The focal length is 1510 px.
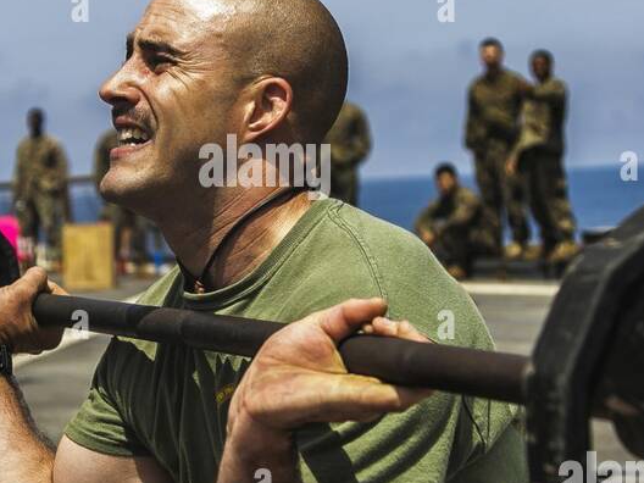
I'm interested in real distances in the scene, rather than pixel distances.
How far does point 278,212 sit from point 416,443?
531 millimetres

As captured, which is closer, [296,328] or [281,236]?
[296,328]

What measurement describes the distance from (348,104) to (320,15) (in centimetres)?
1489

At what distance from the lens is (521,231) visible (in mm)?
16642

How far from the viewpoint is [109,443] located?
251 centimetres

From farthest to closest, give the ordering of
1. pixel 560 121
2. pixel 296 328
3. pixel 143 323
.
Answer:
pixel 560 121 → pixel 143 323 → pixel 296 328

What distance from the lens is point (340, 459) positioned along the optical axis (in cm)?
198

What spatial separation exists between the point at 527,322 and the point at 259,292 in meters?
9.76

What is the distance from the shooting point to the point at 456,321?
6.95 feet

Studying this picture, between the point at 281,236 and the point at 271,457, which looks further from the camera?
the point at 281,236

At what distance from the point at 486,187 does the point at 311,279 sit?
1502 cm

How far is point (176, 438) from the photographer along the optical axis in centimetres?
241

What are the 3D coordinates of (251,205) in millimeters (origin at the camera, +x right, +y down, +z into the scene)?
(-111, -57, 2370)

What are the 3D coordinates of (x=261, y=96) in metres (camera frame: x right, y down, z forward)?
(-0.09, -0.22, 2.31)

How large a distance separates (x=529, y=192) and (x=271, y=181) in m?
14.3

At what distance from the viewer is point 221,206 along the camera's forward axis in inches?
93.9

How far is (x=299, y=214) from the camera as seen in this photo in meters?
2.39

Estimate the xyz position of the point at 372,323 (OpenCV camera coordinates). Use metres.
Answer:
(0.06, 0.09, 1.73)

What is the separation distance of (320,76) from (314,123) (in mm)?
75

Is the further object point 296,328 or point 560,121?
point 560,121

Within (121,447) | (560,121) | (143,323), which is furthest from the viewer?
(560,121)

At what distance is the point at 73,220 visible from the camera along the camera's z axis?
2083 cm

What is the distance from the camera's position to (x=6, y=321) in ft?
8.21
